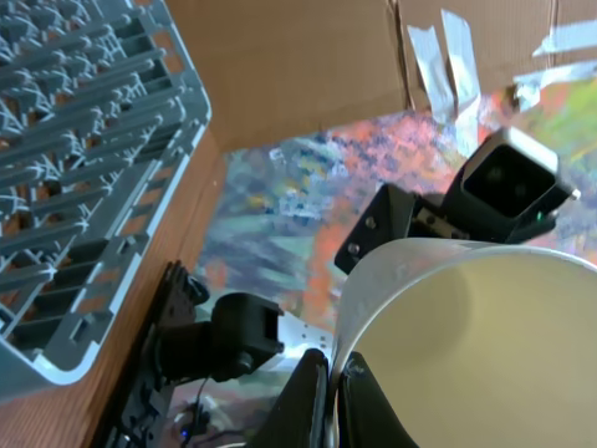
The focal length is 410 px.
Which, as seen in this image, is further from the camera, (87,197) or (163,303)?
(163,303)

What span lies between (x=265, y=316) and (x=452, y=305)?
0.36 metres

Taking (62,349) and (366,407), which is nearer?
(366,407)

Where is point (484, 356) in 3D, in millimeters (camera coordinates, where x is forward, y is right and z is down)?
(132, 63, 45)

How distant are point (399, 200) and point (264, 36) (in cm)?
69.5

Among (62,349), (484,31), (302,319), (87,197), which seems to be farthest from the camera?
(302,319)

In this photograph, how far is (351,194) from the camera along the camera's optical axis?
1.01 meters

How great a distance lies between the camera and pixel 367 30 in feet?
2.67

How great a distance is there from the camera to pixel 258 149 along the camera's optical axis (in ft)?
3.12

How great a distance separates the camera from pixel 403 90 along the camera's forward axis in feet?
2.88

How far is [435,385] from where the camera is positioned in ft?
0.44

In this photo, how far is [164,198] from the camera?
448mm

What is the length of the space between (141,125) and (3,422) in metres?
0.34

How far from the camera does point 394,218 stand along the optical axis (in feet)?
0.75

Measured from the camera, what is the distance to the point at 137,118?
0.55m

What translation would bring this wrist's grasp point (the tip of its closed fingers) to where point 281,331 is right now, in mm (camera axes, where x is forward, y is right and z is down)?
(381, -26, 92)

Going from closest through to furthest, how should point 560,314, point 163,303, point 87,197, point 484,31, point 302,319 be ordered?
point 560,314
point 87,197
point 163,303
point 484,31
point 302,319

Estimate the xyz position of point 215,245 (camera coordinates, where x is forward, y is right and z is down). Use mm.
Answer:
(1103, -218, 58)

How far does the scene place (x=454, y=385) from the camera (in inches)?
5.21

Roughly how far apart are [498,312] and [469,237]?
0.14 meters

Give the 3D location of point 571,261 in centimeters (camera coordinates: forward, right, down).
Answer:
(8.8, 6.3, 0.9)

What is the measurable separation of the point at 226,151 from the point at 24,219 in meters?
0.60

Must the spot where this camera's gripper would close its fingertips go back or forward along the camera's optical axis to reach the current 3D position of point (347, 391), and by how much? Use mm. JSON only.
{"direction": "back", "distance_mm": 24}

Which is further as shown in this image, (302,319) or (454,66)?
(302,319)

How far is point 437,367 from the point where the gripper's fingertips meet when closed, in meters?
0.06

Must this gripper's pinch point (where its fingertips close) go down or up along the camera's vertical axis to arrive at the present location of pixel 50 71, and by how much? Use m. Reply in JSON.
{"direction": "up", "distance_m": 0.187}

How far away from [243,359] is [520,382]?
0.35m
